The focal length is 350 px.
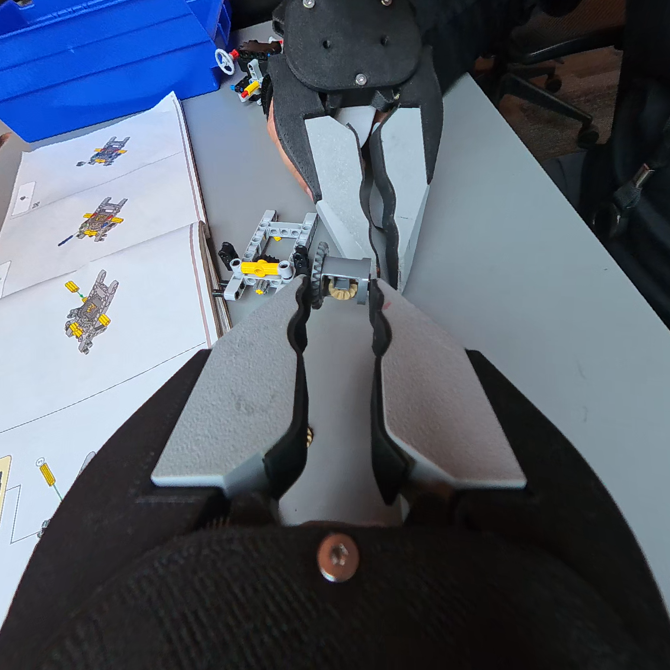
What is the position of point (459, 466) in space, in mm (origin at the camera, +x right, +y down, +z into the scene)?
(24, 24, 67)

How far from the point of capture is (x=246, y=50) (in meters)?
0.341

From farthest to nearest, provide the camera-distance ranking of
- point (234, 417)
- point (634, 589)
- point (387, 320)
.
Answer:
1. point (387, 320)
2. point (234, 417)
3. point (634, 589)

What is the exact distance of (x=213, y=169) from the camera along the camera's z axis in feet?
1.062

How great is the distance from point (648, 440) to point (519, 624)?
5.86 inches

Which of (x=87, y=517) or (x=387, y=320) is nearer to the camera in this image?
(x=87, y=517)

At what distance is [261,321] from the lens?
0.344ft

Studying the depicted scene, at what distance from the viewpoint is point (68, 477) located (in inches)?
7.52

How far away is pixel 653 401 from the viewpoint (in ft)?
0.504

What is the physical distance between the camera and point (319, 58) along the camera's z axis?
6.48 inches

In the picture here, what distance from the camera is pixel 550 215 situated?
8.50 inches

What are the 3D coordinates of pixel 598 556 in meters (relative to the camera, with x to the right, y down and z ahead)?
(0.040, 0.033, 0.055)

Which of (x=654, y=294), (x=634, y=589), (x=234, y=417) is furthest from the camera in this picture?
(x=654, y=294)

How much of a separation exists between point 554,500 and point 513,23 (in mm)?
471

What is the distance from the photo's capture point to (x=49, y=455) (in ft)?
0.654

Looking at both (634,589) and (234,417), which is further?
(234,417)

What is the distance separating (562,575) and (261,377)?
0.216 ft

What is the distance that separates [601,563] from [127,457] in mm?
82

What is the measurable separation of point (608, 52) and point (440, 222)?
6.921 feet

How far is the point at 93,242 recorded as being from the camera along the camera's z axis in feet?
0.963

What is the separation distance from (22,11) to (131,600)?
2.505 ft

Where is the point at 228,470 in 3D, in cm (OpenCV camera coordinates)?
(-2.0, 2.5, 6.7)
